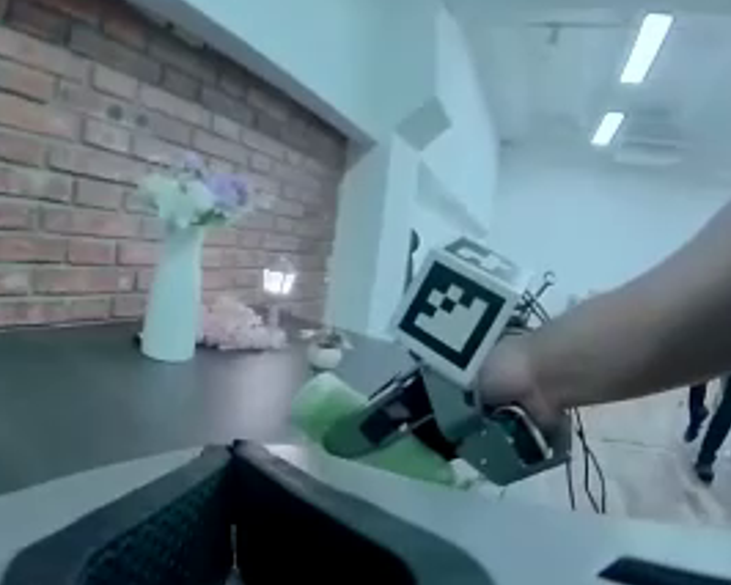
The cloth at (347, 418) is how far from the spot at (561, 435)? 0.15 meters
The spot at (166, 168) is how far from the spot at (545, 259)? 5.65 meters
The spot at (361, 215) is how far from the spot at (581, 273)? 4.86 meters
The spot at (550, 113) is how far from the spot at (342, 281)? 4.47 meters
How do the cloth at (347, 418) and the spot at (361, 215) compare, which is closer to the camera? The cloth at (347, 418)
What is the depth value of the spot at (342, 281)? 1.72 meters
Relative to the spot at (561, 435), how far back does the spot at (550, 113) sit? 4.61 meters
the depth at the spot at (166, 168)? 0.82 meters
